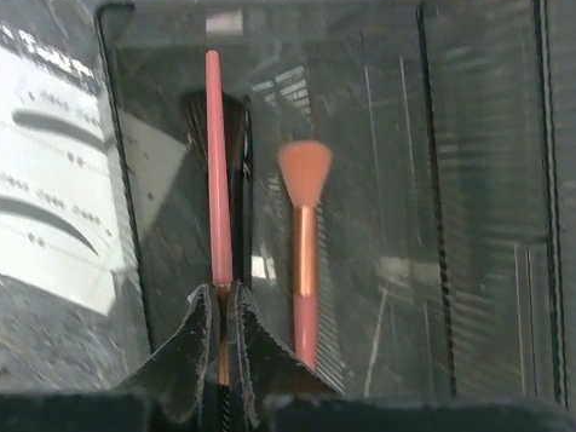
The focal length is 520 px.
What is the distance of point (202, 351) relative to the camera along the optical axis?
0.305 feet

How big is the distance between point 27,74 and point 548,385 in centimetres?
21.5

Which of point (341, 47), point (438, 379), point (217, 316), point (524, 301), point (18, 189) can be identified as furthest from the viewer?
point (438, 379)

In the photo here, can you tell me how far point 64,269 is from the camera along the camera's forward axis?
206mm

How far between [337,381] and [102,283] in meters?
0.128

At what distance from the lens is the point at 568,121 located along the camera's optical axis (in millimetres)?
154

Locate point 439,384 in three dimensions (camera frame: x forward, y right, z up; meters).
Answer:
(0.289, 0.081, -0.091)

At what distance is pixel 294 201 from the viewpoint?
0.234 meters

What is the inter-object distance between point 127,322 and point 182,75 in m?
0.109

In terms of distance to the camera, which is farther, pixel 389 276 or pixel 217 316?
pixel 389 276

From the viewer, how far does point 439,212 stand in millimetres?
210

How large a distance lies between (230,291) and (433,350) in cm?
18.5

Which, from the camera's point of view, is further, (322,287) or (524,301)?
(322,287)

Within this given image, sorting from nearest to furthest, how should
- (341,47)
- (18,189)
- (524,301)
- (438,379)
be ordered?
(524,301), (18,189), (341,47), (438,379)

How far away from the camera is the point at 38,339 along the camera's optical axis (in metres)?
0.204

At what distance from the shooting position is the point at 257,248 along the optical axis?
242 millimetres

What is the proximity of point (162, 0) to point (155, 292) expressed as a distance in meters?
0.124

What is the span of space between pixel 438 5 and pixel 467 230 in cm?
7.9

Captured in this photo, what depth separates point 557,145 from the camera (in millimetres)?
158

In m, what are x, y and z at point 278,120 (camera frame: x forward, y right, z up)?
(0.243, -0.005, 0.044)

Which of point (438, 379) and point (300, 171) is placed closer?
point (300, 171)

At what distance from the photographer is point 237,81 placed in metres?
0.234

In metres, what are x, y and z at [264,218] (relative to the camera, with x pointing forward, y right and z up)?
(0.243, -0.012, -0.001)
